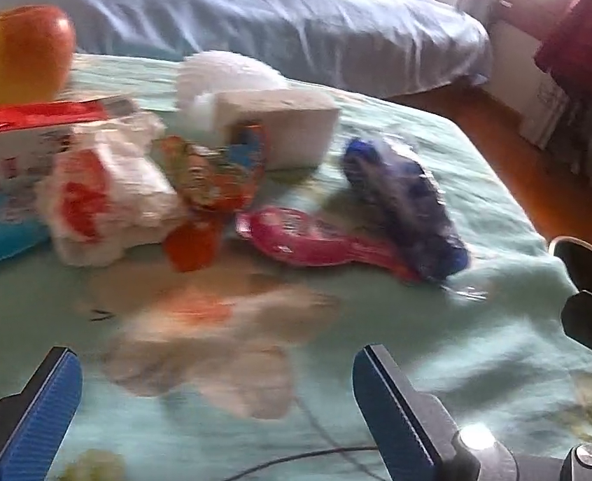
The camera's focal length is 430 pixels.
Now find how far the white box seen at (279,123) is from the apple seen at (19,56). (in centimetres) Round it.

Around 18 centimetres, point to point.

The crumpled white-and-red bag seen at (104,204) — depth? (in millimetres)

Its depth is about 150 millimetres.

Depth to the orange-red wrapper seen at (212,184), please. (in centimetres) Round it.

20 centimetres.

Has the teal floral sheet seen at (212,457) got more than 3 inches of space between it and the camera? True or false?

True

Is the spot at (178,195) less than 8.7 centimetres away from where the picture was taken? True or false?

False

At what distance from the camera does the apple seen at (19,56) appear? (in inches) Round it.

I'd say 9 inches.

